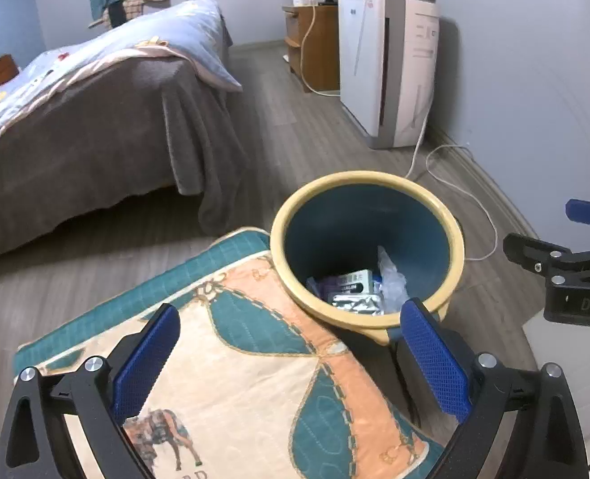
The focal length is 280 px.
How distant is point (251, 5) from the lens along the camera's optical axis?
204.0 centimetres

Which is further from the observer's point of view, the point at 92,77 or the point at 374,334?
the point at 92,77

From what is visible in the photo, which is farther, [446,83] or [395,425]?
[446,83]

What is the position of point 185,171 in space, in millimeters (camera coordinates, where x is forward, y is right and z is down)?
(572, -246, -152)

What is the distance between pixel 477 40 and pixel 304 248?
0.803m

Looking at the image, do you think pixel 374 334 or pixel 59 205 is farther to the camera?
pixel 59 205

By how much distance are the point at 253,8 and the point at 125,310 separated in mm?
3033

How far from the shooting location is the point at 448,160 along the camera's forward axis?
86.4 centimetres

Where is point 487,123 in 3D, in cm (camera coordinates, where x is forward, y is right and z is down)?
(63.4, 58.8, -34.4)

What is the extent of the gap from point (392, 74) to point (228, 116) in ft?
1.753

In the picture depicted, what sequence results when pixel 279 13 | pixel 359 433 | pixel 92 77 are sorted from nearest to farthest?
pixel 359 433, pixel 92 77, pixel 279 13

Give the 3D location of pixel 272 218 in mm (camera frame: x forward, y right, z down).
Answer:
(747, -60, -57)

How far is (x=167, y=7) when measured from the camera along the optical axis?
1792mm

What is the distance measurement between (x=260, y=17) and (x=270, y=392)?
3132 millimetres

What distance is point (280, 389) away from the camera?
0.257 meters

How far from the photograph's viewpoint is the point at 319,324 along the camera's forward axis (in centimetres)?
30.2

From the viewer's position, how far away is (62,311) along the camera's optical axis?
568mm

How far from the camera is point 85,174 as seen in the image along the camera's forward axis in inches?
21.82

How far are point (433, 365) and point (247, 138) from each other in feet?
3.561

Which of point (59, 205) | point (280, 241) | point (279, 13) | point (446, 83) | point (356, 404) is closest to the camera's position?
point (356, 404)

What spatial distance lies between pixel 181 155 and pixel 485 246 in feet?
2.627

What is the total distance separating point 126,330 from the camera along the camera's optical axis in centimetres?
30.2

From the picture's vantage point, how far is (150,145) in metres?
0.543
